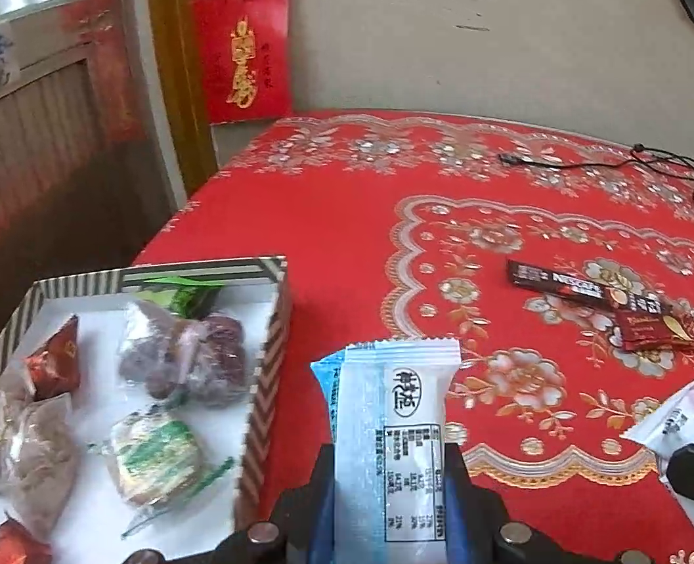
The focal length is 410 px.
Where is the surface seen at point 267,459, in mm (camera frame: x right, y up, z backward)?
(-41, -86, -183)

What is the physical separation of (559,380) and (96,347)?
0.307 m

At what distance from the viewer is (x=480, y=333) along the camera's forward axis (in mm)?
240

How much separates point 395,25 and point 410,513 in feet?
2.172

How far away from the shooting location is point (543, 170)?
0.442 metres

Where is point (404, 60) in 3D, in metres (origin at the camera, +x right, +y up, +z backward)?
(0.082, 0.367, -0.584)

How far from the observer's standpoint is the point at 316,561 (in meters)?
0.068

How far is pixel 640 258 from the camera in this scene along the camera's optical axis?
305 mm

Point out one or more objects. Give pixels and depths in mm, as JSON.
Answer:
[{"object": "red flowered tablecloth", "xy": [361, 241], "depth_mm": 323}, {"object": "striped box", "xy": [261, 398], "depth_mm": 177}]

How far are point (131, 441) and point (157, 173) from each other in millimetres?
605

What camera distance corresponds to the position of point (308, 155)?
474mm

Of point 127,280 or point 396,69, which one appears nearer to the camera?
point 127,280

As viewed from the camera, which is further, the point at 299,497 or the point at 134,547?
the point at 134,547

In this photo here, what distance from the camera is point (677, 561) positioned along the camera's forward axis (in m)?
0.112

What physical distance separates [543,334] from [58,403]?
300 mm

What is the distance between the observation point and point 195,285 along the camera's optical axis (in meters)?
0.248

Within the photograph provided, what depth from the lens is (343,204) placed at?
371 millimetres

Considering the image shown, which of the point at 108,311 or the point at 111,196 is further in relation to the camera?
the point at 111,196
